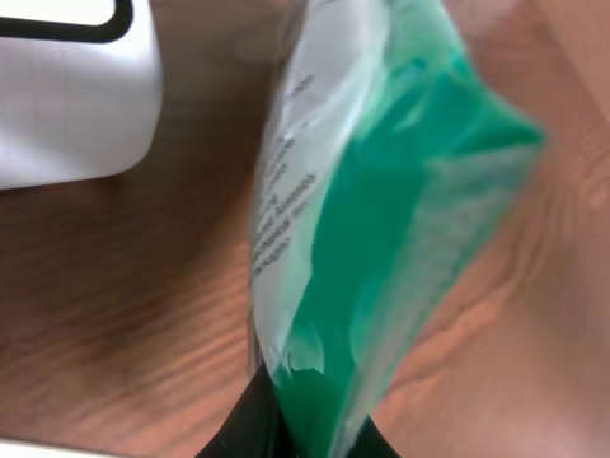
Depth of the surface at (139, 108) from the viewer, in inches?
7.2 in
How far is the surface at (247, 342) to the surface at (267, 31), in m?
0.267 m
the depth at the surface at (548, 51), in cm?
67.9 cm
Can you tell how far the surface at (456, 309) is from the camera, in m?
0.321 m
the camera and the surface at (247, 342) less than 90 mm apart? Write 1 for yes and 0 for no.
0
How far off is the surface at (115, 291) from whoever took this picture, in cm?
20.1 cm
